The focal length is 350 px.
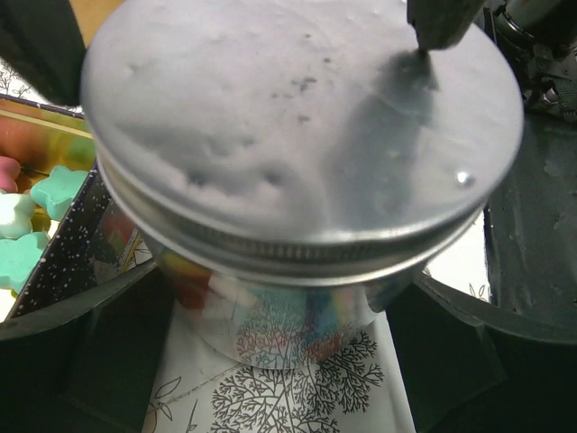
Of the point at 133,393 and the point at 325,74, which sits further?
the point at 133,393

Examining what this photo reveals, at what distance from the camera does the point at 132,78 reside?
6.4 centimetres

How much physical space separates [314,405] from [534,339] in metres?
0.095

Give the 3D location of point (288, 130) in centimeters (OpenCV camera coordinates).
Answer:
(0.1, -1.6, 6.1)

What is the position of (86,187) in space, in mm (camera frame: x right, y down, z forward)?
(-60, -10, 107)

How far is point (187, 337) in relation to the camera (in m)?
0.140

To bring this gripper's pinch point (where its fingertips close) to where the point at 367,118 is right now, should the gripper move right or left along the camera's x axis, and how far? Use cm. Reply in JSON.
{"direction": "right", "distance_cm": 1.7}

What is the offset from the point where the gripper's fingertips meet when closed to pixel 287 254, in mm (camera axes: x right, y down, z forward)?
(2, -13, -96)

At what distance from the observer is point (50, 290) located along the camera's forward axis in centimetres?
9.7

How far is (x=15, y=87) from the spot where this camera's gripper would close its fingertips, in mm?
168

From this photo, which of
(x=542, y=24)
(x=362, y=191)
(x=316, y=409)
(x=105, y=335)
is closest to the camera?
(x=362, y=191)

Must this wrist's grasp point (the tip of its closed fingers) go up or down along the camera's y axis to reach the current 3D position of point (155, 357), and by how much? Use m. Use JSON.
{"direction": "down", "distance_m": 0.030}

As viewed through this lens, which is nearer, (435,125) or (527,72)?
(435,125)

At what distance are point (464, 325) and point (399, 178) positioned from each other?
0.043 metres

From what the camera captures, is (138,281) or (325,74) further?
(138,281)

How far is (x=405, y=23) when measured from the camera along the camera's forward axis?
7.7 centimetres

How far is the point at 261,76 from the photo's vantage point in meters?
0.067

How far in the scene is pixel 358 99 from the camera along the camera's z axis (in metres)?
0.065

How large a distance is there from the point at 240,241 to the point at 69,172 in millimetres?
119

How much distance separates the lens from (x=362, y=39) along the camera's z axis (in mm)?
74

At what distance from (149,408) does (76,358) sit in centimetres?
6.4

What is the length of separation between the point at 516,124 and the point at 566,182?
0.210 m

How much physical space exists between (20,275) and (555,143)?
310mm

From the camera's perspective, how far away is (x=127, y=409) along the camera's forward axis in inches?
3.96

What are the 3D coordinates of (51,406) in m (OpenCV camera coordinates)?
(-0.045, 0.037, 0.069)

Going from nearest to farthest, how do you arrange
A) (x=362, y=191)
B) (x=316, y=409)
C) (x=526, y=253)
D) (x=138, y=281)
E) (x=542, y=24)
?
(x=362, y=191)
(x=138, y=281)
(x=316, y=409)
(x=526, y=253)
(x=542, y=24)

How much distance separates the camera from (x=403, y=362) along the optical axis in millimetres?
119
